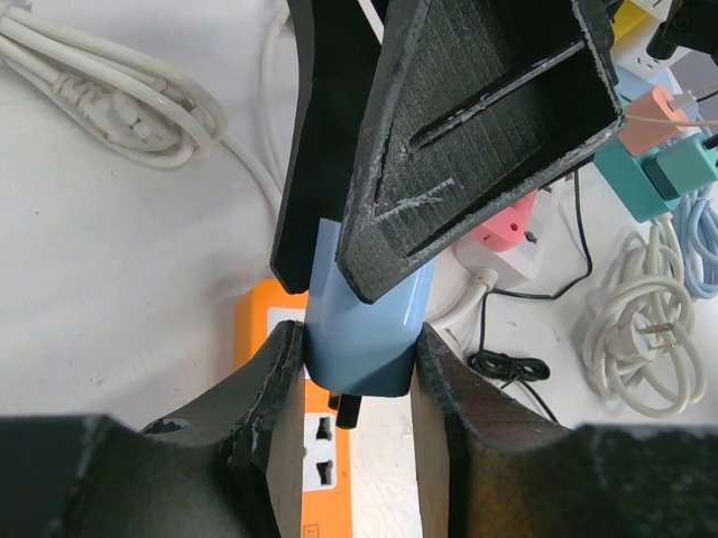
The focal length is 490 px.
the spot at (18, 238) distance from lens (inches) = 8.6
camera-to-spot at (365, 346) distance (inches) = 4.8
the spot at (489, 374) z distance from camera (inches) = 12.0
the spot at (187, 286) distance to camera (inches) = 9.7
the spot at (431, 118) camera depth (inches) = 4.4
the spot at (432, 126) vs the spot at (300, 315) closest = spot at (432, 126)
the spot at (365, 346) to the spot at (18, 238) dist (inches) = 7.3
